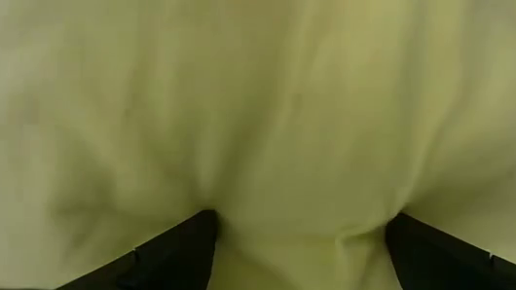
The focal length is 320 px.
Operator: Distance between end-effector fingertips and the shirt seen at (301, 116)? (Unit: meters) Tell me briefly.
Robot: The straight-line distance between the gripper tips and the shirt seen at (301, 116) is 0.040 m.
